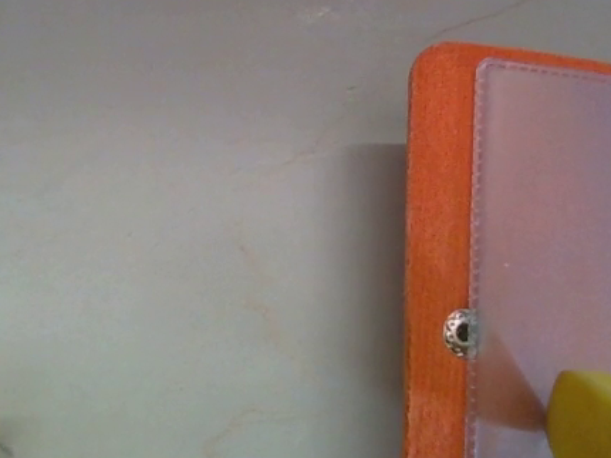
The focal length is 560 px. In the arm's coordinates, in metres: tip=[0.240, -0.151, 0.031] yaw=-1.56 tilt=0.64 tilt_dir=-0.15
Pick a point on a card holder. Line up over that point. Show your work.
Card holder: at (435, 309)
Where the gripper would land: (256, 385)
Gap right in the image ≈ 0.028 m
Gap up in the image ≈ 0.015 m
Image right, in the arm's axes = (cos(yaw), sin(yaw)) = (cos(-1.56), sin(-1.56)) = (0.011, -1.000)
Image up, in the arm's axes = (-sin(yaw), cos(yaw)) = (1.000, 0.011)
Move = gap right * image right + gap up * image up = 0.028 * (0.011, -1.000) + 0.015 * (1.000, 0.011) = (0.015, -0.028) m
New position = tip + move = (0.240, -0.151) + (0.015, -0.028) = (0.255, -0.179) m
Length of the move = sqrt(0.015^2 + (-0.028)^2) = 0.032 m
Lined up before the move (within 0.02 m)? 0.032 >= 0.02, so no
